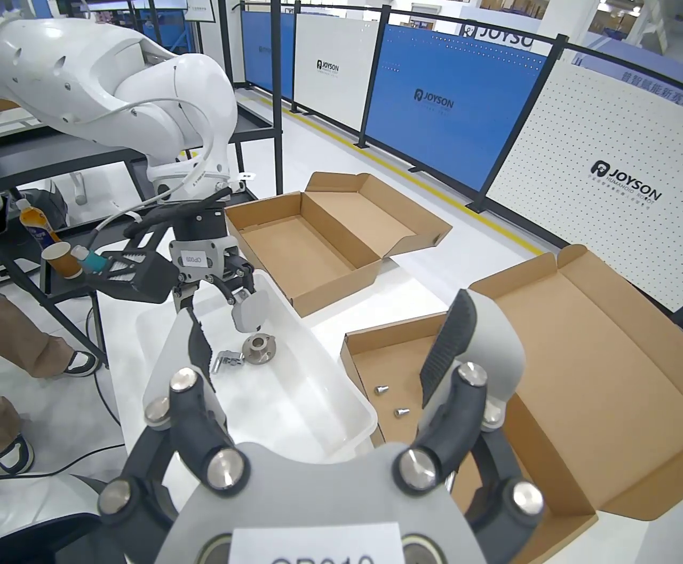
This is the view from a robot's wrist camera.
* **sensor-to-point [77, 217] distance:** 4.9 ft
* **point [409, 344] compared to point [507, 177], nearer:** Point [409, 344]
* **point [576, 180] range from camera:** 4.8 ft
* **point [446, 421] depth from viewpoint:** 0.2 ft
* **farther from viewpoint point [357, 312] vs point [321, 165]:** Point [321, 165]
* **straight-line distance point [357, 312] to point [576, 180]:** 6.2 ft
